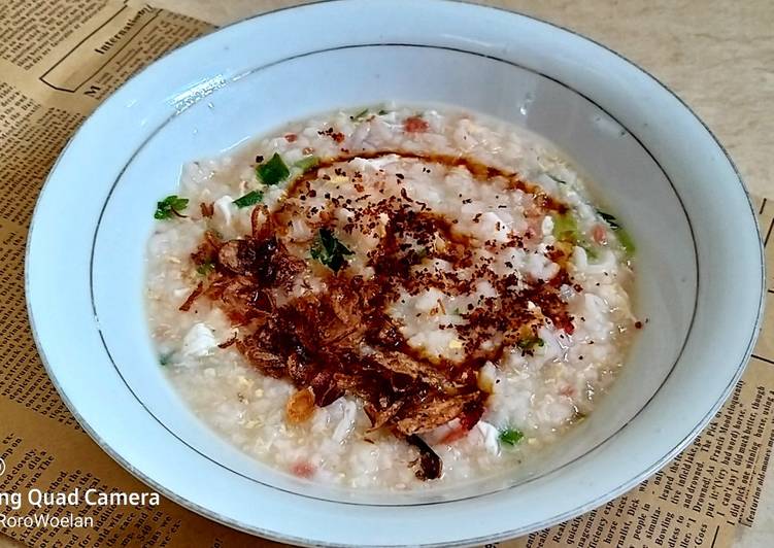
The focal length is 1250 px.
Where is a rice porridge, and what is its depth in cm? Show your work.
Position in the image: (390, 297)
Opposite edges: (146, 293), (629, 301)
Apparent size = √((629 - 146)² + (301 - 293)²) = 483 px
Actual size ≈ 13.2 cm
Distance = focal length · actual size / apparent size = 1250 · 13.2 / 483 = 34.2 cm
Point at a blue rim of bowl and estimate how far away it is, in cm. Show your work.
Position in the image: (365, 46)
Opposite edges: (89, 265), (699, 273)
Apparent size = √((699 - 89)² + (273 - 265)²) = 610 px
Actual size ≈ 17.4 cm
Distance = focal length · actual size / apparent size = 1250 · 17.4 / 610 = 35.7 cm
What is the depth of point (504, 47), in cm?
37.6
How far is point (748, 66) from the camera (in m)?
0.43
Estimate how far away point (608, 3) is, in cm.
46.0
